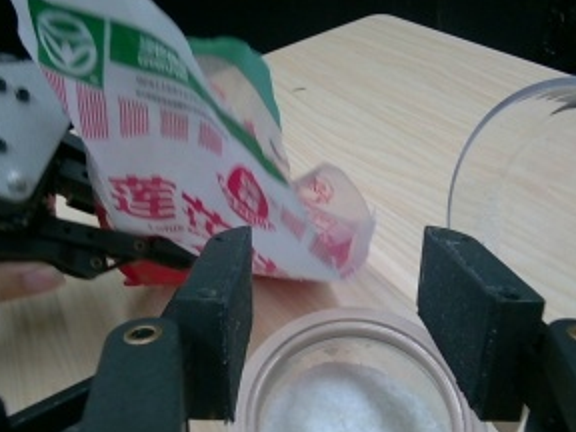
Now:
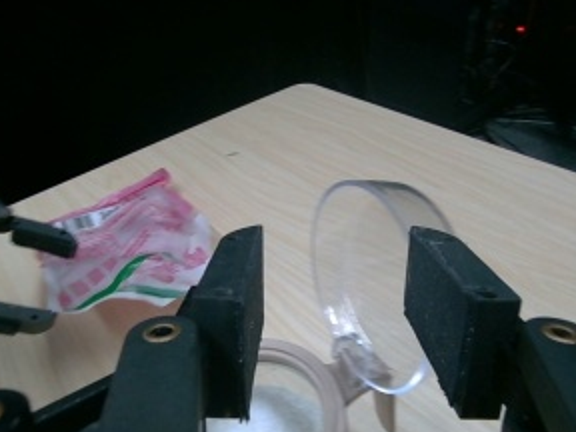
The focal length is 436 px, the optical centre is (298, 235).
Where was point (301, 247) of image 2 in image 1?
[379, 196]
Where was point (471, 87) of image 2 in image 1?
[555, 35]
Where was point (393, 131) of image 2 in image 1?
[487, 70]
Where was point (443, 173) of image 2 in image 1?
[550, 120]
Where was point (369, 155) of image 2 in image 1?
[458, 96]
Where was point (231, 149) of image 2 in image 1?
[297, 83]
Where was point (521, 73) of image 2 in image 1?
out of view
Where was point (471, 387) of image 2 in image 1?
on the gripper
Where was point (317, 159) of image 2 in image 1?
[396, 98]
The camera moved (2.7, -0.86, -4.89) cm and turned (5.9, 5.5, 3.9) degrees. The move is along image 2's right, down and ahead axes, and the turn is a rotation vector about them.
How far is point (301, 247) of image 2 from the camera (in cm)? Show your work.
Same point in image 1: (379, 196)
Lens distortion: small
Without the rotation = (379, 196) rotated by (-5.9, -5.5, -3.9) degrees = (335, 237)
Shift in x = 335 - 301 = 34 px
Pixels from centre = 335 - 298 = 37 px
Depth = (focal length × move right - pixels from centre × move ahead) / shift = (436 × 2.7 - 37 × (-4.89)) / 34 = (1177.2 - (-180.93)) / 34 = 1358.13 / 34 = 39.9 cm
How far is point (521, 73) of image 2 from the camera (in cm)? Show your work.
Same point in image 1: out of view, so can't triangulate
Depth ≈ 179.2 cm
